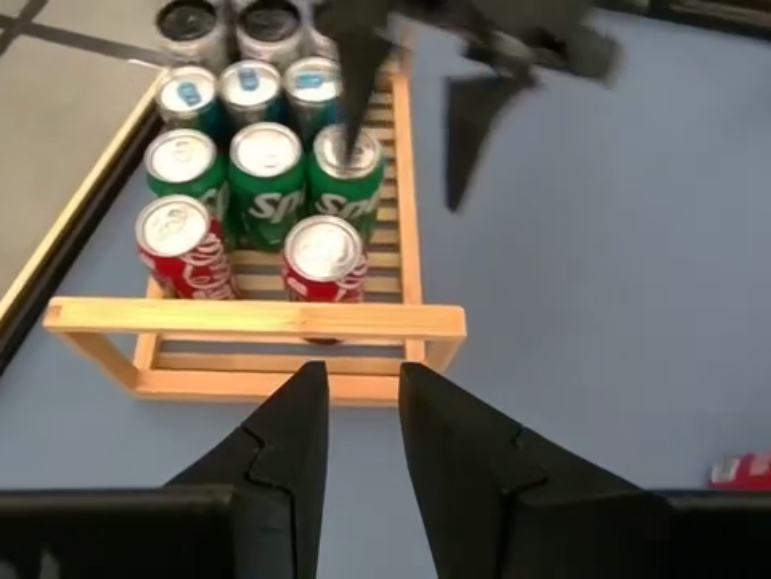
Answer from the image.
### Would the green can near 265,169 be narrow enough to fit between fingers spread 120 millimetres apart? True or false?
True

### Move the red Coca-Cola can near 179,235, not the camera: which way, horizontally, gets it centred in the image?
Right

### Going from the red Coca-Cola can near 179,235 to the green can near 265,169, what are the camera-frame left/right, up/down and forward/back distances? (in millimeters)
Right by 63 millimetres, up by 54 millimetres and forward by 22 millimetres

